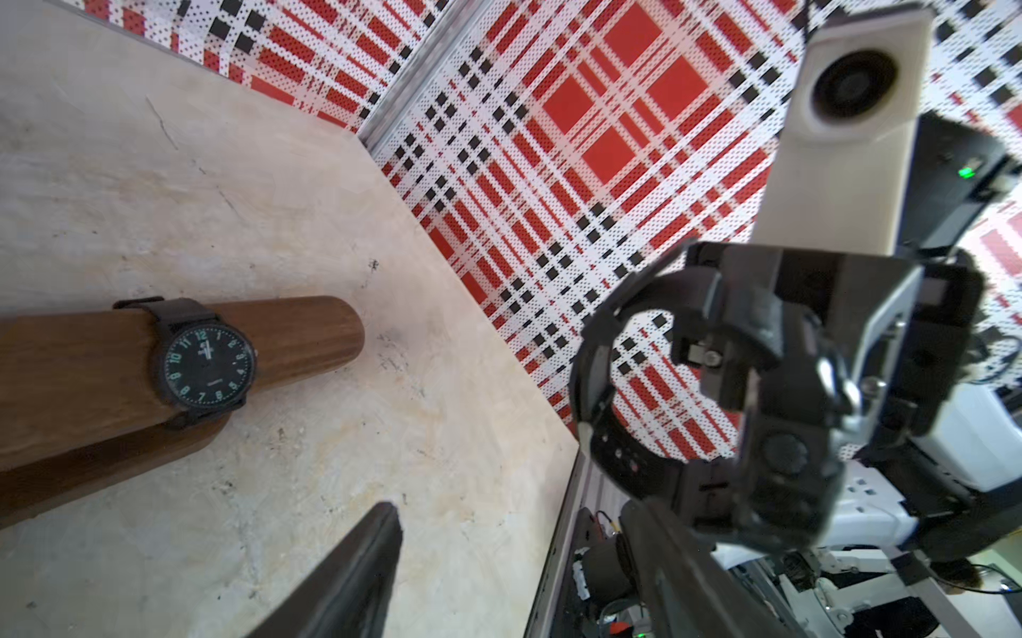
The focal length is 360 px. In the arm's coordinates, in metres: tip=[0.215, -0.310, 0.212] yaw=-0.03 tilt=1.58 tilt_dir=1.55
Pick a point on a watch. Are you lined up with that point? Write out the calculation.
Watch: at (207, 366)
Where the gripper would land if lowered vertically: below the picture
Offset right in the picture ~ -0.096 m
Offset up in the picture ~ 0.079 m
Picture right, in the arm's axes = (cos(yaw), sin(yaw)) = (cos(-0.03), sin(-0.03)) = (1.000, -0.030)
Picture up, in the arm's axes = (-sin(yaw), cos(yaw)) = (0.030, 1.000)
Move = offset right * picture right + offset up * picture up = -0.096 * (1.000, -0.030) + 0.079 * (0.030, 1.000) = (-0.094, 0.082) m
Target = tip + move = (0.215, -0.310) + (-0.094, 0.082) = (0.121, -0.228) m
Length of the move = sqrt((-0.094)**2 + 0.082**2) = 0.125 m
Lined up (within 0.02 m)? 0.125 >= 0.02, so no
